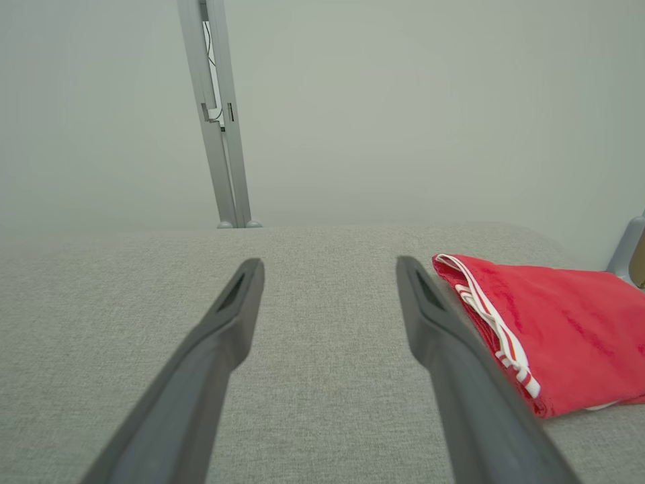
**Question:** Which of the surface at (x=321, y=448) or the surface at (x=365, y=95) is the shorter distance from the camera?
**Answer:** surface at (x=321, y=448)

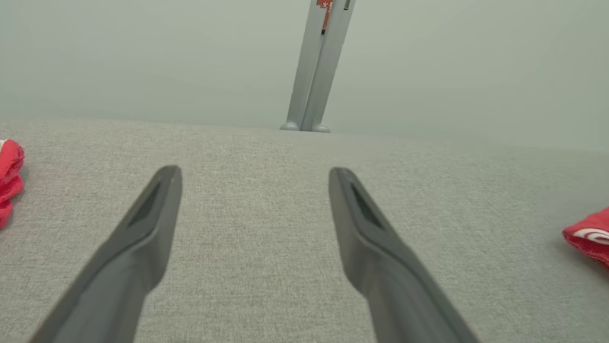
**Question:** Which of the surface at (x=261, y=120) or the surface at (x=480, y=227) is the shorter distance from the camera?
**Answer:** surface at (x=480, y=227)

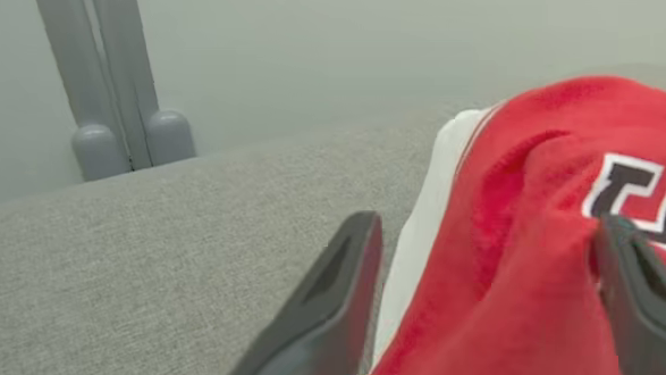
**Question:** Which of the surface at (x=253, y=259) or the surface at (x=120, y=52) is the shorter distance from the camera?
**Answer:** surface at (x=253, y=259)

